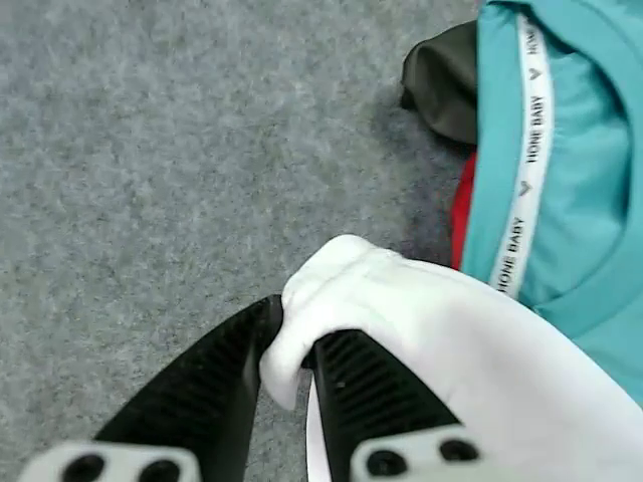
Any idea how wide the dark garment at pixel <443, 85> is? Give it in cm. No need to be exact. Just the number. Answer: 3
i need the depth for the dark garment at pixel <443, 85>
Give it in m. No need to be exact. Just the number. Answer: 0.20
